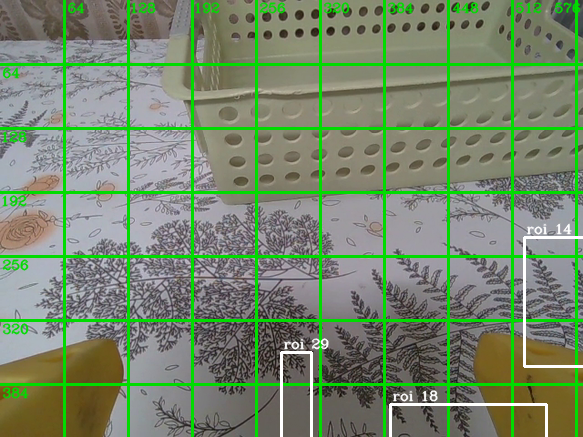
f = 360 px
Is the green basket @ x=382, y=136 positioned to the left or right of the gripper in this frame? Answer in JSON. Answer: {"estimate": "right"}
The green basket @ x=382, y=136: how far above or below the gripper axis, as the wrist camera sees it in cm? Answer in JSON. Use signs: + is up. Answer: {"up_cm": 3.1}
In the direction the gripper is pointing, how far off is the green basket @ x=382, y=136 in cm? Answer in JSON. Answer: {"estimate_cm": 12.1}
